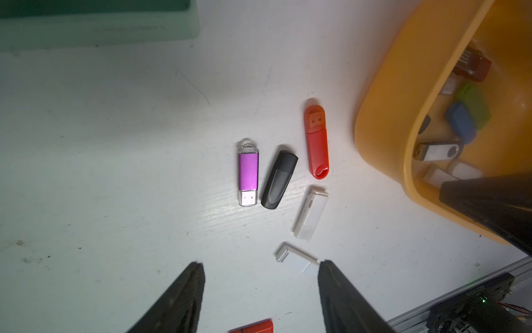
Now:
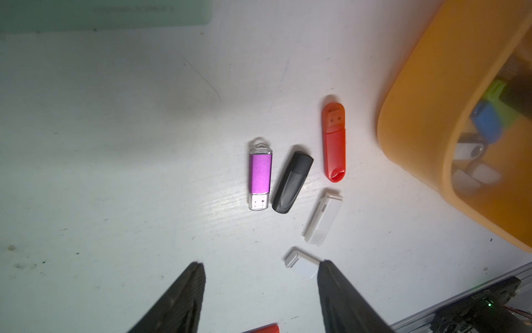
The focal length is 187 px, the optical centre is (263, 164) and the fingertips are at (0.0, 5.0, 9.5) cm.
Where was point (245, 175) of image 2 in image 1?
[235, 174]
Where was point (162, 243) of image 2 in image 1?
[158, 238]
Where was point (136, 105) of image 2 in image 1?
[132, 110]
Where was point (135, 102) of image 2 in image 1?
[131, 108]
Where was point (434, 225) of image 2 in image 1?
[421, 221]
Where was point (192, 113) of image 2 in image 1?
[184, 117]
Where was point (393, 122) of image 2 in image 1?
[367, 123]
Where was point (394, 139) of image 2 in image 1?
[367, 140]
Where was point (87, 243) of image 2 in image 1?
[89, 238]
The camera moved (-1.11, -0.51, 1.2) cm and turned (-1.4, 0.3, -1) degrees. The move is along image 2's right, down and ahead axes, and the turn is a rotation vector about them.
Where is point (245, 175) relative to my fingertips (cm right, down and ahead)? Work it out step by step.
In image 1: (235, 174)
Lens distortion: small
With the camera's turn undone = (235, 174) rotated by (1.4, -0.3, 1) degrees = (234, 169)
Disparity in x = 234 − 245 = -11 px
Pixels from centre = 234 − 263 = -29 px
Depth = (focal length × move right − pixels from centre × move ahead) ÷ disparity = (187 × (-1.11) − (-29) × 1.2) ÷ (-11) = (-207.57 − (-34.8)) ÷ (-11) = -172.77 ÷ (-11) = 15.7 cm
Right of the camera = (x − centre x) × depth ÷ focal length = (245 − 263) × 15.7 ÷ 187 = -1.5 cm
Down from the camera = (y − centre y) × depth ÷ focal length = (175 − 164) × 15.7 ÷ 187 = 0.9 cm
Offset = (right, down, depth) − fingertips = (-1.5, 0.9, 15.7) − (0.0, 5.0, 9.5) = (-1.5, -4.1, 6.2) cm
If I closed now, would that point be between the fingertips? no
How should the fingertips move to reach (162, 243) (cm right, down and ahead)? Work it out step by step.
In image 1: (158, 238)
Lens distortion: small
With the camera's turn undone = (158, 238) rotated by (1.4, -0.3, 1) degrees = (156, 231)
Disparity in y = 231 − 243 = -12 px
Pixels from centre = 231 − 164 = 67 px
Depth = (focal length × move down − pixels from centre × move ahead) ÷ disparity = (187 × (-0.51) − 67 × 1.2) ÷ (-12) = (-95.37 − 80.4) ÷ (-12) = -175.77 ÷ (-12) = 14.6 cm
Right of the camera ≈ -7.9 cm
Down from the camera ≈ 5.8 cm
Offset = (right, down, depth) − fingertips = (-7.9, 5.8, 14.6) − (0.0, 5.0, 9.5) = (-7.9, 0.8, 5.1) cm
If I closed now, would that point be between the fingertips? no
